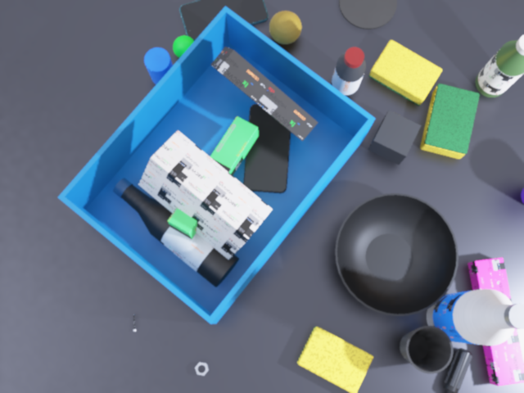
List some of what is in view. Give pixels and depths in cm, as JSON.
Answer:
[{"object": "phone", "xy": [267, 154], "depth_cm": 110.7}, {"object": "sponge", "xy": [335, 359], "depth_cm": 102.9}]

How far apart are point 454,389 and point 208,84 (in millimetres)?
648

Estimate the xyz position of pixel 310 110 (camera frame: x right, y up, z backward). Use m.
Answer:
(0.085, 0.149, -1.130)

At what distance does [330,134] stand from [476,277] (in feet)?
1.11

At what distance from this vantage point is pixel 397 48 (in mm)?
1121

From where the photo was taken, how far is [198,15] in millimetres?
1158

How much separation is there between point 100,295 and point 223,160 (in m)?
0.30

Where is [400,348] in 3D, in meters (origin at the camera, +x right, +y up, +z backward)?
(0.222, -0.243, -1.042)

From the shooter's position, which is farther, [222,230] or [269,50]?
[269,50]

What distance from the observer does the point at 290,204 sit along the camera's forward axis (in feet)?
3.61

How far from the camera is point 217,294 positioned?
107.1cm

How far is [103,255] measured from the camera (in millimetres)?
1086

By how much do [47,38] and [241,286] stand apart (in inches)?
22.64

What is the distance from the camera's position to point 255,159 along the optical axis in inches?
43.53

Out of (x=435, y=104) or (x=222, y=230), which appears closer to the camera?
(x=222, y=230)

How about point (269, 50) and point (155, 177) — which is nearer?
point (155, 177)

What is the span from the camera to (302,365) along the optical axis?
1028mm

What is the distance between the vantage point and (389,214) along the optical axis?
1.08 meters
